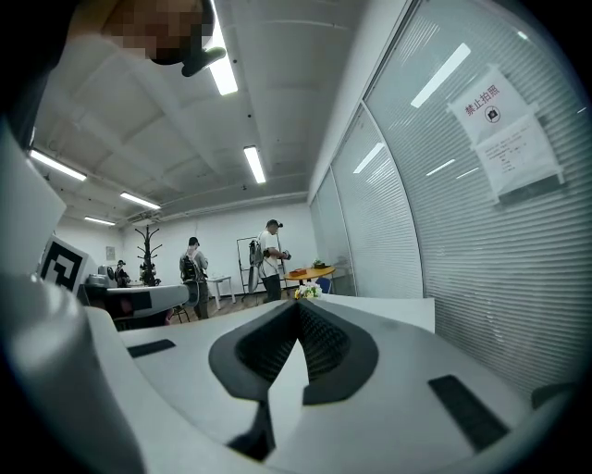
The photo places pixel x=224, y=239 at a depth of 4.5 m.
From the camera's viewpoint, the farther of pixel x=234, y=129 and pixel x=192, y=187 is pixel x=192, y=187.
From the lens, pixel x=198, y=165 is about 3.3 m away.
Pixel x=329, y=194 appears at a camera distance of 2.4 m.
